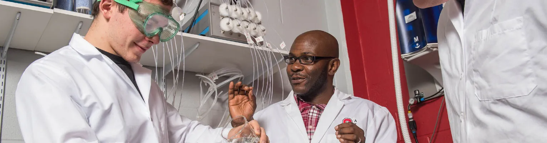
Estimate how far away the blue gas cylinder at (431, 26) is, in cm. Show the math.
Edge pixels: (430, 7), (436, 42)
Real span ~ 17.8 cm
Span in the image = sqrt((436 - 430)**2 + (42 - 7)**2) = 36 px
Focal length ~ 430 px
Distance = focal length * real span / span in the image = 430 * 17.8 / 36 = 212.6 cm
